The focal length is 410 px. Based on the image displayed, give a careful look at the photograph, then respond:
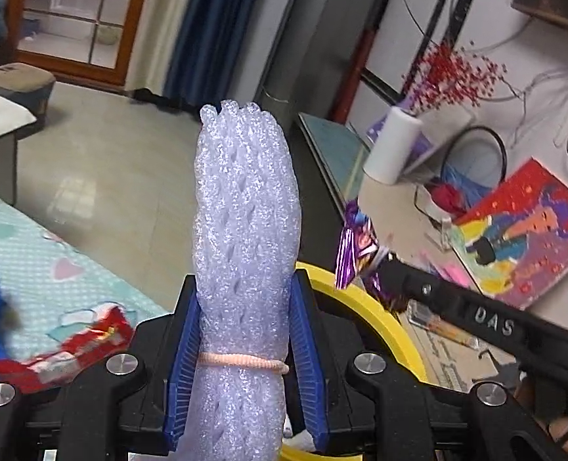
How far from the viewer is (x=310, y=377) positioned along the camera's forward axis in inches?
3.15

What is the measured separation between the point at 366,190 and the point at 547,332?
2.851 feet

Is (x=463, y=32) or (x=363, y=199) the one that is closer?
(x=363, y=199)

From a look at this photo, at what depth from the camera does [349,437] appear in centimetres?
6.6

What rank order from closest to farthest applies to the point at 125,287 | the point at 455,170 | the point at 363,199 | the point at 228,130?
the point at 228,130, the point at 125,287, the point at 363,199, the point at 455,170

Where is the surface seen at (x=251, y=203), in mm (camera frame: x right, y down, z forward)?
(-9, -7, 109)

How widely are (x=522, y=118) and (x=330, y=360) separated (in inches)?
41.17

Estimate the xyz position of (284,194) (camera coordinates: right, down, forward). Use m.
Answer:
(0.000, -0.010, 0.115)

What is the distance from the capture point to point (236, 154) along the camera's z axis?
0.111 meters

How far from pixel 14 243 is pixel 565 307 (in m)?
0.913

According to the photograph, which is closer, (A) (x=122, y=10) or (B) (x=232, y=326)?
(B) (x=232, y=326)

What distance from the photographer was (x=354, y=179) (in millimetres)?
1024

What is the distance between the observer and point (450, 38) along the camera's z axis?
120.2 cm

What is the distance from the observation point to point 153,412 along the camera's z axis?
6.5 centimetres

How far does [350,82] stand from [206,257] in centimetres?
190.6

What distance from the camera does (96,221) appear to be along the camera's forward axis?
1.175 m

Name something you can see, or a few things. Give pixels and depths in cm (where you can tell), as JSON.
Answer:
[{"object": "tabletop", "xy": [84, 261], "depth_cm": 32.7}, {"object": "red wrapper", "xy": [74, 347], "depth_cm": 22.3}, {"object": "rubber band", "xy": [241, 361]}, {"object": "foam net", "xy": [245, 261]}]

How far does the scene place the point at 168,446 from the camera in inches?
2.46
